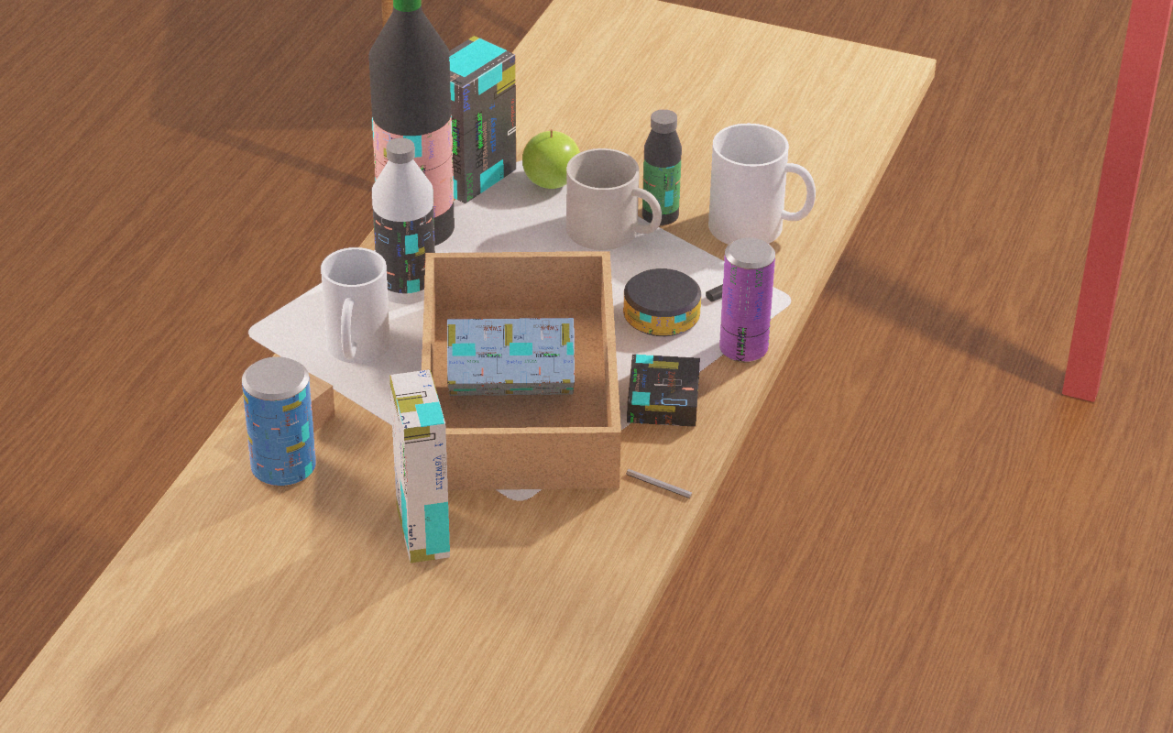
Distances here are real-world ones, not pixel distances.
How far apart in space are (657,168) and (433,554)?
60.7 cm

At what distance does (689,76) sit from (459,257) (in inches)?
21.97

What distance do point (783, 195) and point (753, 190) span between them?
0.167ft

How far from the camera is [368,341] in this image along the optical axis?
256.5 cm

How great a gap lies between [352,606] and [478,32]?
105.41 inches

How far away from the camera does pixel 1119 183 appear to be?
3.683m

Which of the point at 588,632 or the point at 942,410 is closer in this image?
the point at 588,632

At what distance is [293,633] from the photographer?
2270 mm

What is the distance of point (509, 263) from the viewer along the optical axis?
2611 mm

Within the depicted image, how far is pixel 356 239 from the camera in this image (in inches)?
168.46

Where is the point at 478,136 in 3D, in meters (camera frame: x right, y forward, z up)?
(-0.124, 2.771, 0.265)

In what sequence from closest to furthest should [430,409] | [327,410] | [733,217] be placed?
[430,409] → [327,410] → [733,217]

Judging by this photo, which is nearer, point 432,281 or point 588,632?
point 588,632

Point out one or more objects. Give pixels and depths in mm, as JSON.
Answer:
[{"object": "can", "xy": [662, 302], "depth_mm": 2611}]

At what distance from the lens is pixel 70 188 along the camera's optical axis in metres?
4.390

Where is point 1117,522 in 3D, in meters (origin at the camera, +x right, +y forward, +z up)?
(0.824, 3.732, -0.243)

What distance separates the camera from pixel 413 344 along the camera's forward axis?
8.552ft

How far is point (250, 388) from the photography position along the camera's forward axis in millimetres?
2359
